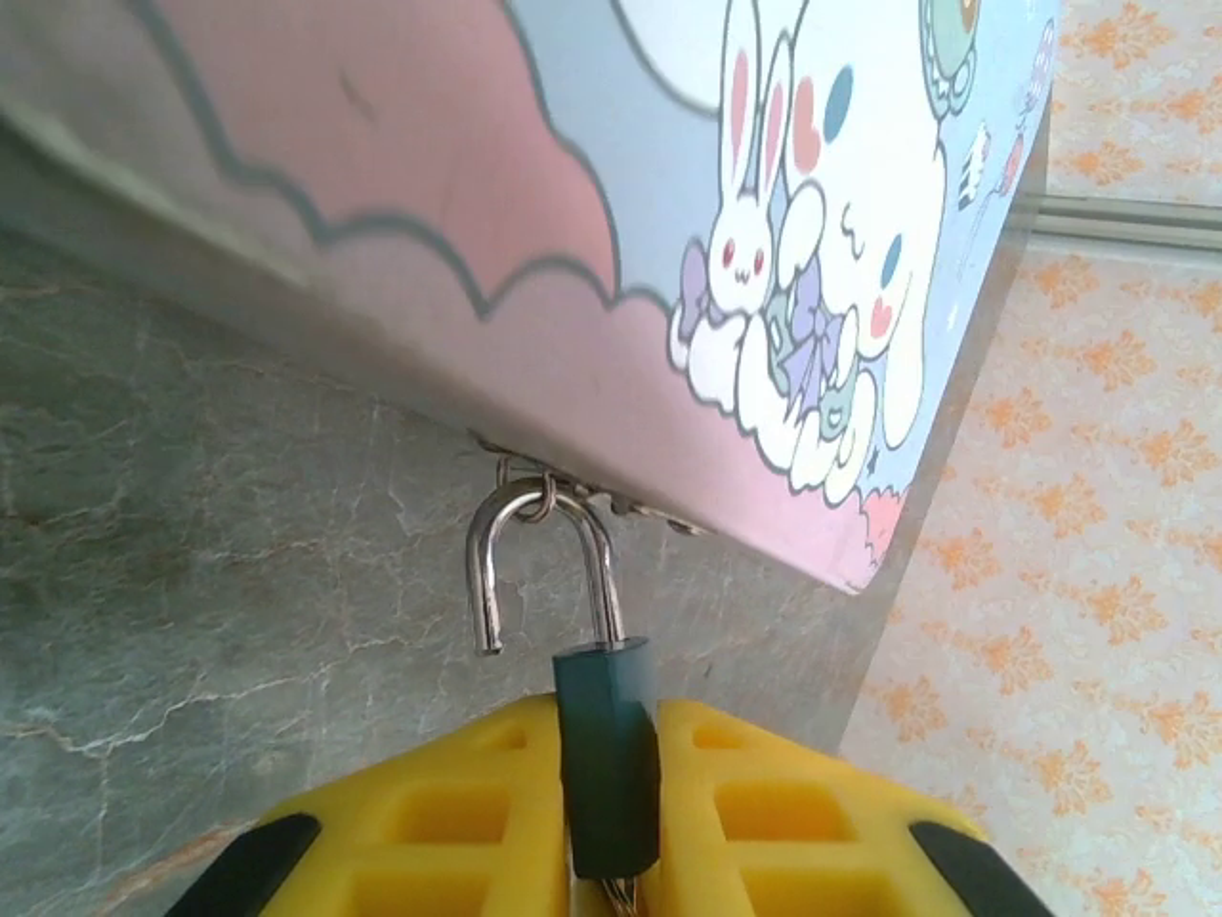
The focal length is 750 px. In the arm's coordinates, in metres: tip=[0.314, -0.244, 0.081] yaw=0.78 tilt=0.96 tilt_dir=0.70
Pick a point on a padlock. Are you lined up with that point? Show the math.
Padlock: at (604, 677)
Going straight down, the gripper lands at: (282, 552)
Gap right in the image ~ -0.004 m
Gap up in the image ~ 0.015 m (measured parallel to the ground, though from here the point appears below the landing spot)
Image right, in the arm's axes = (cos(yaw), sin(yaw)) = (cos(0.78), sin(0.78)) = (0.711, 0.703)
Image up, in the arm's axes = (-sin(yaw), cos(yaw)) = (-0.703, 0.711)
Move = gap right * image right + gap up * image up = -0.004 * (0.711, 0.703) + 0.015 * (-0.703, 0.711) = (-0.013, 0.008) m
Goal = tip + move = (0.314, -0.244) + (-0.013, 0.008) = (0.301, -0.236) m
Length of the move = sqrt((-0.013)**2 + 0.008**2) = 0.015 m
Lined up (within 0.02 m)? 0.015 < 0.02, so yes
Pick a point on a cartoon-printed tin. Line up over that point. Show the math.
Cartoon-printed tin: at (669, 247)
Going straight down, the gripper lands at: (282, 552)
Gap right in the image ~ 0.005 m
Gap up in the image ~ 0.059 m
Image right, in the arm's axes = (cos(yaw), sin(yaw)) = (cos(0.78), sin(0.78)) = (0.711, 0.703)
Image up, in the arm's axes = (-sin(yaw), cos(yaw)) = (-0.703, 0.711)
Move = gap right * image right + gap up * image up = 0.005 * (0.711, 0.703) + 0.059 * (-0.703, 0.711) = (-0.038, 0.045) m
Goal = tip + move = (0.314, -0.244) + (-0.038, 0.045) = (0.276, -0.199) m
Length of the move = sqrt((-0.038)**2 + 0.045**2) = 0.059 m
Lined up to begin with (within 0.02 m)? 0.059 >= 0.02, so no
